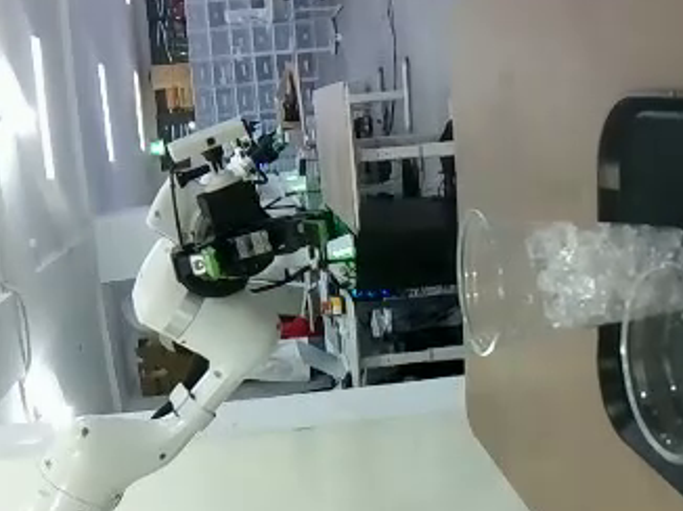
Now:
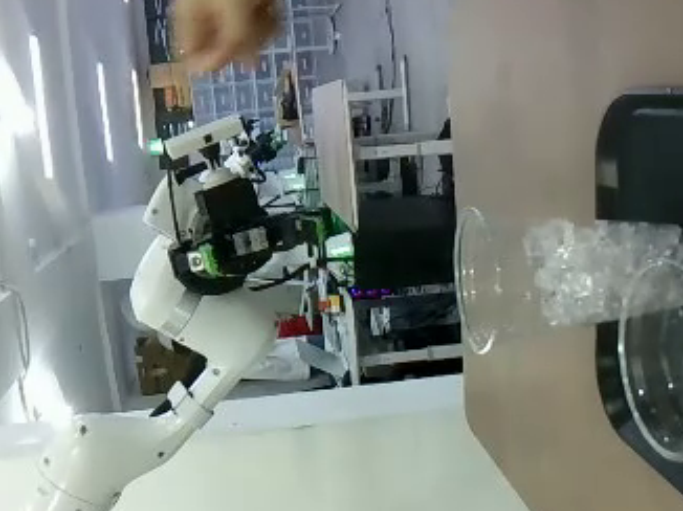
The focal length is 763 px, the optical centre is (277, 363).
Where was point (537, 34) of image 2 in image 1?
[539, 37]
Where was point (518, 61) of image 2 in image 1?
[520, 64]
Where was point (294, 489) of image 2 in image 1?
[295, 490]
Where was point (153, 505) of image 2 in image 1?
[154, 506]
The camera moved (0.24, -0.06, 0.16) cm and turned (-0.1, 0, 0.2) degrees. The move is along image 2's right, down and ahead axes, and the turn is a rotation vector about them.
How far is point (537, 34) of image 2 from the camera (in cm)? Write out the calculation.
Same point in image 1: (539, 37)
Lens distortion: too large to triangulate
Depth by eye ~ 78.8 cm
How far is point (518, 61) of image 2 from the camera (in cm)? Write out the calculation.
Same point in image 1: (520, 64)
Lens distortion: too large to triangulate
Depth by eye ~ 87.4 cm
